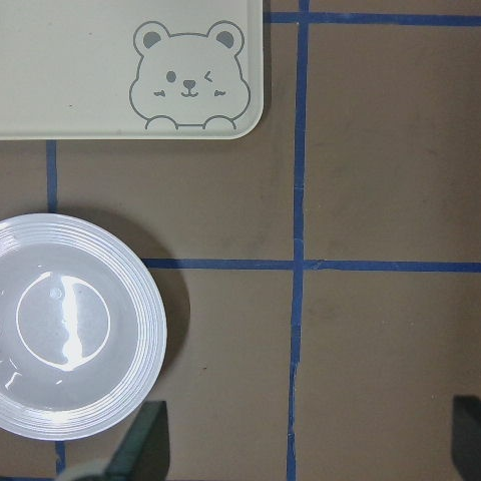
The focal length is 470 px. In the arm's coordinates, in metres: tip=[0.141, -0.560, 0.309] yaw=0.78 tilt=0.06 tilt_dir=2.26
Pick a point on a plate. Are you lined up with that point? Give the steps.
Plate: at (57, 316)
Where the gripper would land: (283, 282)
Gap right in the picture ≈ -0.230 m
Gap up in the picture ≈ -0.028 m
Picture right, in the arm's axes = (cos(yaw), sin(yaw)) = (cos(0.78), sin(0.78)) = (0.711, 0.703)
Picture up, in the arm's axes = (-sin(yaw), cos(yaw)) = (-0.703, 0.711)
Move = gap right × picture right + gap up × picture up = -0.230 × (0.711, 0.703) + (-0.028) × (-0.703, 0.711) = (-0.144, -0.182) m
New position = tip + move = (0.141, -0.560) + (-0.144, -0.182) = (-0.003, -0.742) m
Length of the move = √((-0.144)² + (-0.182)²) = 0.232 m
Lined up (within 0.02 m)? 0.232 ≥ 0.02, so no
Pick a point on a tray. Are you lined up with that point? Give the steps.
Tray: at (44, 69)
Where the gripper would land: (283, 282)
Gap right in the picture ≈ -0.225 m
Gap up in the picture ≈ 0.213 m
Picture right, in the arm's axes = (cos(yaw), sin(yaw)) = (cos(0.78), sin(0.78)) = (0.711, 0.703)
Picture up, in the arm's axes = (-sin(yaw), cos(yaw)) = (-0.703, 0.711)
Move = gap right × picture right + gap up × picture up = -0.225 × (0.711, 0.703) + 0.213 × (-0.703, 0.711) = (-0.310, -0.007) m
New position = tip + move = (0.141, -0.560) + (-0.310, -0.007) = (-0.169, -0.567) m
Length of the move = √((-0.310)² + (-0.007)²) = 0.310 m
Lined up (within 0.02 m)? 0.310 ≥ 0.02, so no
